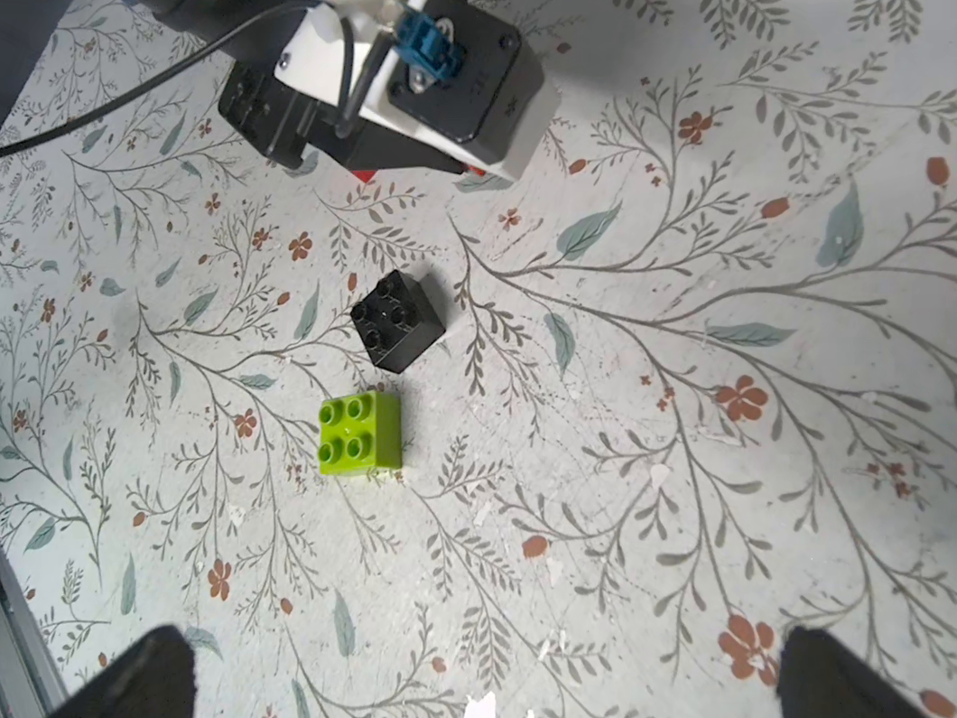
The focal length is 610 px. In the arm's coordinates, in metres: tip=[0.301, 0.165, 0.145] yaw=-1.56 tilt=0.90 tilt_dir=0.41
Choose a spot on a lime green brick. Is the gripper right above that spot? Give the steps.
Lime green brick: at (359, 422)
Spot straight below the gripper: (671, 605)
Offset right in the image: about -0.127 m
Offset up in the image: about 0.066 m
Image right, in the arm's axes = (cos(yaw), sin(yaw)) = (cos(-1.56), sin(-1.56)) = (0.011, -1.000)
Image up, in the arm's axes = (-sin(yaw), cos(yaw)) = (1.000, 0.011)
Move = offset right * image right + offset up * image up = -0.127 * (0.011, -1.000) + 0.066 * (1.000, 0.011) = (0.065, 0.128) m
Target = tip + move = (0.301, 0.165) + (0.065, 0.128) = (0.366, 0.293) m
Length of the move = sqrt(0.065^2 + 0.128^2) = 0.144 m
Lined up (within 0.02 m)? 0.144 >= 0.02, so no
